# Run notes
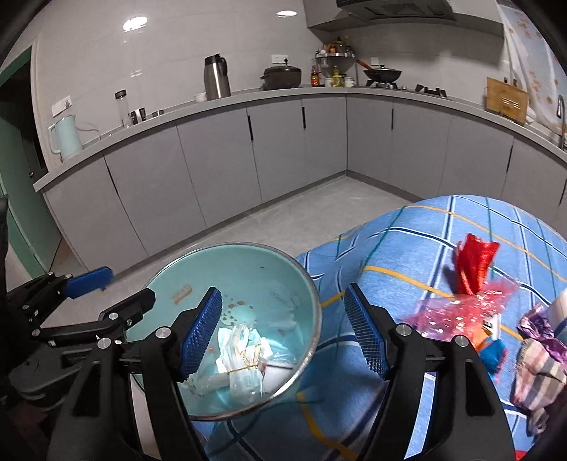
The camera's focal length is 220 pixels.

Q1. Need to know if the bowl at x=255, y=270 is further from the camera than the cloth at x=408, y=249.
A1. Yes

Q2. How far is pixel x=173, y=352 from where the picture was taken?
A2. 6.4 centimetres

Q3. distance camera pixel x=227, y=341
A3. 31.6 centimetres

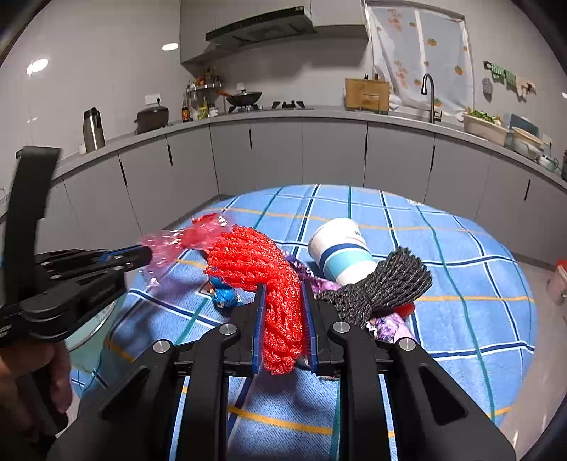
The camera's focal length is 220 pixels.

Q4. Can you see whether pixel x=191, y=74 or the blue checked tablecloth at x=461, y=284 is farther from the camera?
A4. Pixel x=191, y=74

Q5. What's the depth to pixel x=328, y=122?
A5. 121.9 centimetres

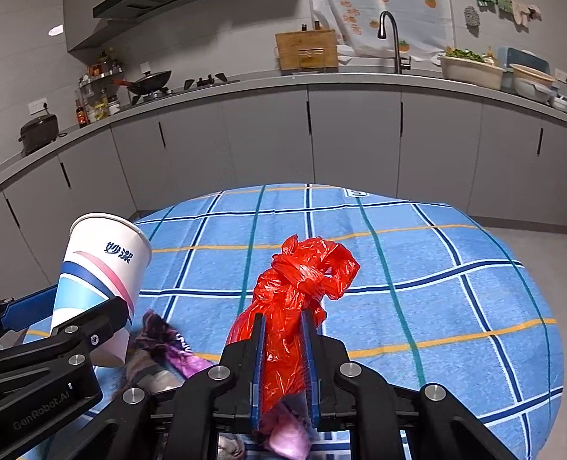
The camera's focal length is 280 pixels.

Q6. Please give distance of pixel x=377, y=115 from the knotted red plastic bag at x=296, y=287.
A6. 124.3 centimetres

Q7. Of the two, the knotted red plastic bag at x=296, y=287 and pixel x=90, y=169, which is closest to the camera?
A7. The knotted red plastic bag at x=296, y=287

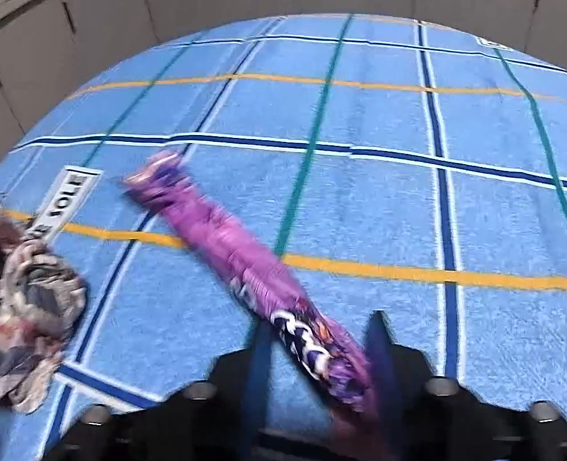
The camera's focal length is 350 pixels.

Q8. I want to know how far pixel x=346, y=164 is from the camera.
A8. 19.2 centimetres

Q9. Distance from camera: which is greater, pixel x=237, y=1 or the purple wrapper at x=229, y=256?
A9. Pixel x=237, y=1

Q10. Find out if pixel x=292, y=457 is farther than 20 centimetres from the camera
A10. No

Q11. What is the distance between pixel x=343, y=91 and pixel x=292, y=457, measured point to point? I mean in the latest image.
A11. 23.0 centimetres

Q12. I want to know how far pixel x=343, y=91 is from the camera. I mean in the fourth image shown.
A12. 24.0 centimetres

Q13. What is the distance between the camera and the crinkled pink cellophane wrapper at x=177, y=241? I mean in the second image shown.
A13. 20.2 centimetres

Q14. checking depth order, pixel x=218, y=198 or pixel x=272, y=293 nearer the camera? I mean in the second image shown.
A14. Pixel x=272, y=293

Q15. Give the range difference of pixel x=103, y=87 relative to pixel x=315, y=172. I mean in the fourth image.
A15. 10.4 centimetres

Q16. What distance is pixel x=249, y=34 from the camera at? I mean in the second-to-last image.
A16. 150.0 centimetres

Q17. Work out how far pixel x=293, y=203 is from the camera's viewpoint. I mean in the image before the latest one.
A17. 43.2 centimetres

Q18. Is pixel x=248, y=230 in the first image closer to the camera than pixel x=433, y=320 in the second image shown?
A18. No

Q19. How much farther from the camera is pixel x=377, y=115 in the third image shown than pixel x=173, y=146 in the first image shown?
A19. 23.1 centimetres

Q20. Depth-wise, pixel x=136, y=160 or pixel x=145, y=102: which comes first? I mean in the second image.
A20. Pixel x=136, y=160

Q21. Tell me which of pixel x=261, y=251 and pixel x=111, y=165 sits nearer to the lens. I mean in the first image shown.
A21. Pixel x=261, y=251

